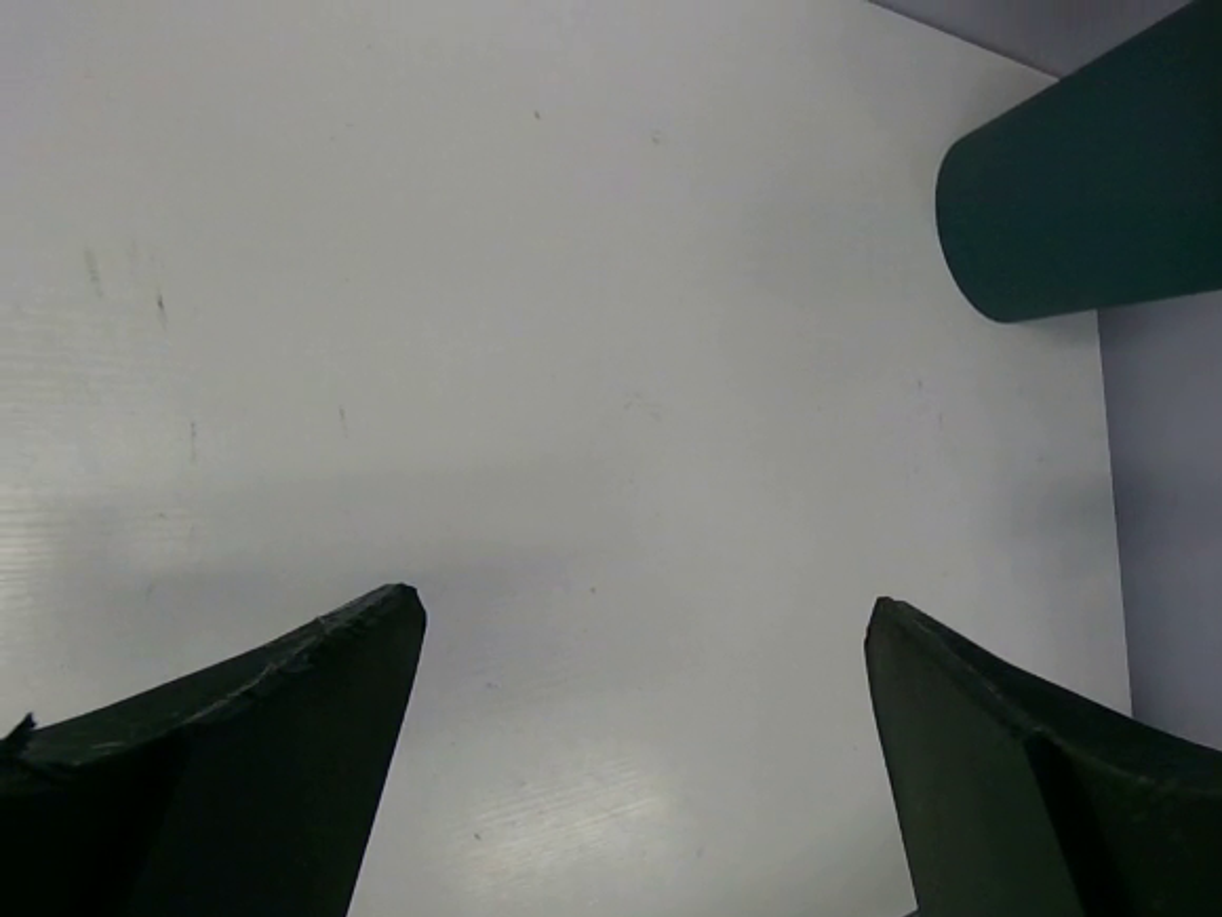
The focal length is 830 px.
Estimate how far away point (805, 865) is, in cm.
55.5
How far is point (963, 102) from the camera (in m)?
0.695
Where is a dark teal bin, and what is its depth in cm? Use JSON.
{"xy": [1140, 184], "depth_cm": 53.5}
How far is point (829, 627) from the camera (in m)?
0.574
